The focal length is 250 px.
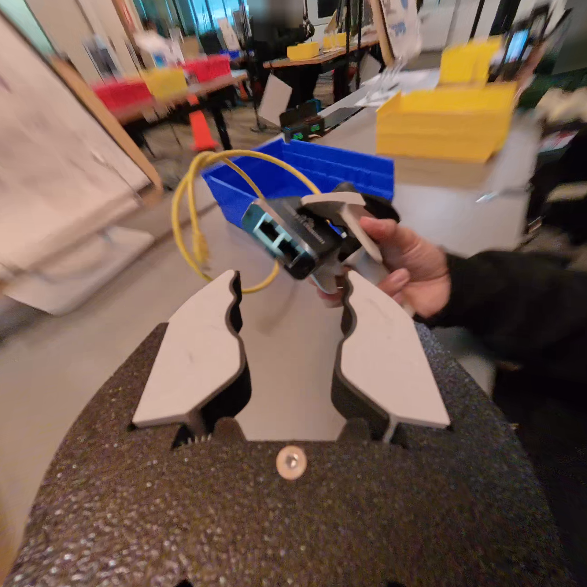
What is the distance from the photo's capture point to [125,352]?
0.335m

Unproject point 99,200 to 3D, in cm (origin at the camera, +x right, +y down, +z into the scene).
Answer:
(-30.6, -14.7, 38.9)

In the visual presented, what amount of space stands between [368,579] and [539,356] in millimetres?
301

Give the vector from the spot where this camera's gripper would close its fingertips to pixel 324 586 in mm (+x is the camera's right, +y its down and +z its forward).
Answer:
(5, 54, -107)

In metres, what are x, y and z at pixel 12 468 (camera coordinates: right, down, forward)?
(-0.288, 0.179, 0.252)

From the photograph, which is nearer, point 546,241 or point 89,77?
point 546,241

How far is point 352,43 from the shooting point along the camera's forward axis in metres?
2.737

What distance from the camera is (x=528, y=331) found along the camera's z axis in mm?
232

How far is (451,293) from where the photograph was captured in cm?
23.4

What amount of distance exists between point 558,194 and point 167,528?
3.709 feet

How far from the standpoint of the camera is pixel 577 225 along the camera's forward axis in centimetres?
76.9

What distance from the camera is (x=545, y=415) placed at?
0.241 metres

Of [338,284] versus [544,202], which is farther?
[544,202]

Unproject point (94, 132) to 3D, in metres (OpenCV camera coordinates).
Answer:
(-0.321, -0.259, 0.396)

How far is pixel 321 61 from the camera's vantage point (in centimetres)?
250.4

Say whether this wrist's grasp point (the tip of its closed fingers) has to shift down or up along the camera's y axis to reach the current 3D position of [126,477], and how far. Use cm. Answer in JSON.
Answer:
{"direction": "down", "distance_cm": 4.8}

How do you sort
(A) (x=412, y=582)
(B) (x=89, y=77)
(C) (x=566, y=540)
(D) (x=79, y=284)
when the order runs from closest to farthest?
(A) (x=412, y=582), (C) (x=566, y=540), (D) (x=79, y=284), (B) (x=89, y=77)

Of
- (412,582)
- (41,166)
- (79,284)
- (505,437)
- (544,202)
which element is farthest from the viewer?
(544,202)

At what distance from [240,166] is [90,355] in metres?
0.428

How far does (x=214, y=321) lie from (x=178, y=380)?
0.084 feet

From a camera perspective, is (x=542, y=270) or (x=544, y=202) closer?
(x=542, y=270)

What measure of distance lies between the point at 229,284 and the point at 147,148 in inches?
170.54

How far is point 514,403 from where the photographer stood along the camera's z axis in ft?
0.837

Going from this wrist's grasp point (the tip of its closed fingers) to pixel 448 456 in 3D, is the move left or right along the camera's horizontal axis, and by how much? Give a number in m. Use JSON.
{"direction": "right", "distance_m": 0.034}

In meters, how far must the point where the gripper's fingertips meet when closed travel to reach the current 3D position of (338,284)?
0.092

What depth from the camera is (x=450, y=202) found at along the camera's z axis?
483 mm

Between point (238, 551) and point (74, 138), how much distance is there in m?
0.548
